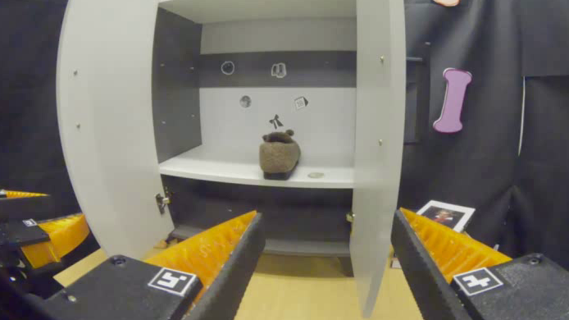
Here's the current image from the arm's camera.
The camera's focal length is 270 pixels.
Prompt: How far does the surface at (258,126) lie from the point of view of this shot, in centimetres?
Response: approximately 81.0 cm

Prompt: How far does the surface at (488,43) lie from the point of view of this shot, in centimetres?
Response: approximately 73.3 cm

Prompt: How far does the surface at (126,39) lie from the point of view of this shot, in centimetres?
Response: approximately 40.6 cm

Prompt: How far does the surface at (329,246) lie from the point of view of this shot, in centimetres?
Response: approximately 57.8 cm

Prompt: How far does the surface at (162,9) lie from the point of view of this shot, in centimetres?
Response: approximately 49.6 cm

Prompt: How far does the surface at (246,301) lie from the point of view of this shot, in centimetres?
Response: approximately 53.3 cm

